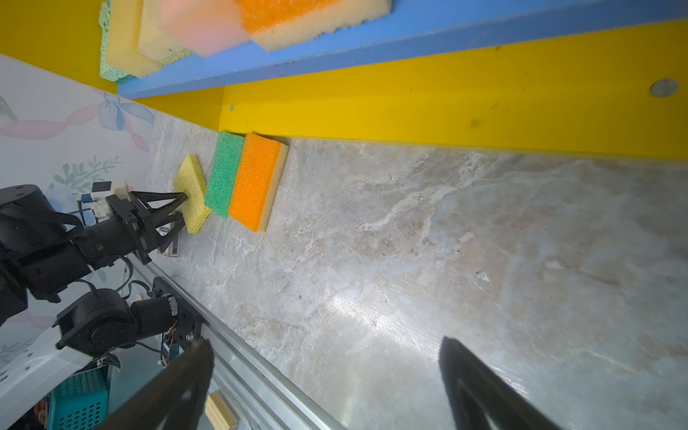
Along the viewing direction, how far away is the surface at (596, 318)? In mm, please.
151 mm
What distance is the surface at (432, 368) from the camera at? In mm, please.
204 mm
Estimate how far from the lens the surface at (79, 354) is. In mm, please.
352 mm
